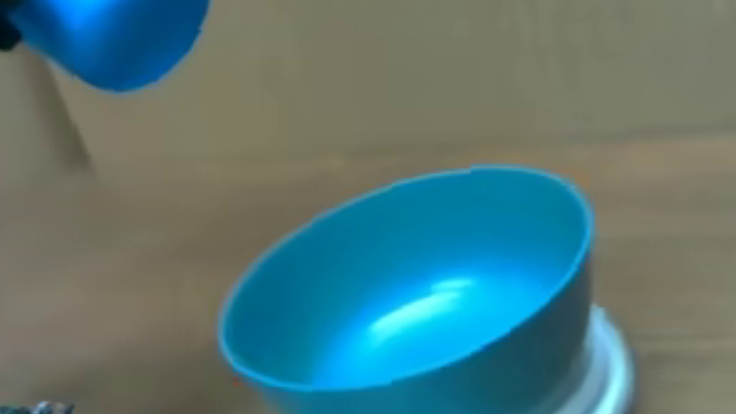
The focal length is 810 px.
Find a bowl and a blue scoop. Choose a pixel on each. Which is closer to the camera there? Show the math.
Bowl: pixel (402, 333), depth ≈ 41.6 cm
Blue scoop: pixel (110, 13), depth ≈ 35.6 cm
Comparison: 35.6 < 41.6
Closer to the camera: blue scoop
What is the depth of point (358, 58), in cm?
77.2
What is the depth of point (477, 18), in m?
0.695
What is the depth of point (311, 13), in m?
0.776
